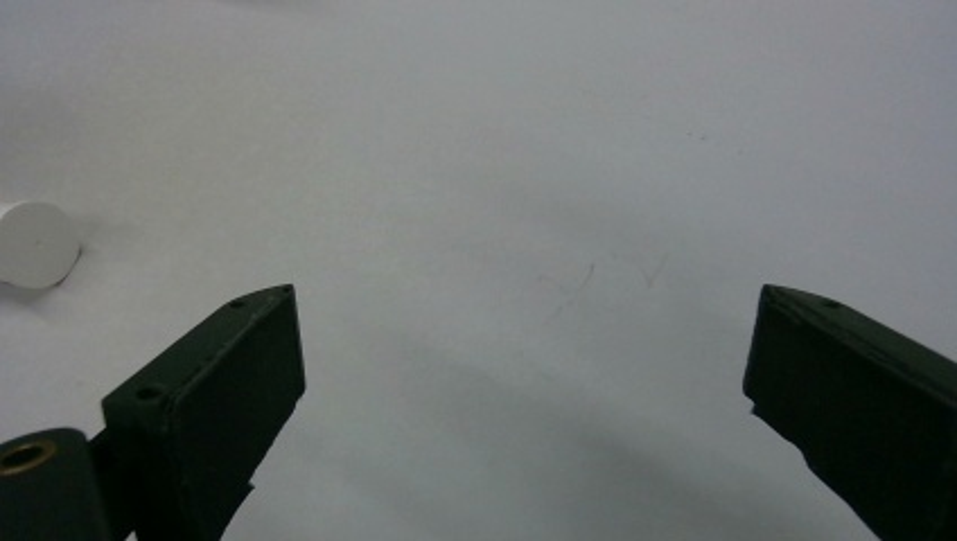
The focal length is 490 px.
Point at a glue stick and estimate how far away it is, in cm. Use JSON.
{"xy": [34, 242], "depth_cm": 14.7}
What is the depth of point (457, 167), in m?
0.18
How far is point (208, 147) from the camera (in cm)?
19.1
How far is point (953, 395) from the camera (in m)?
0.06
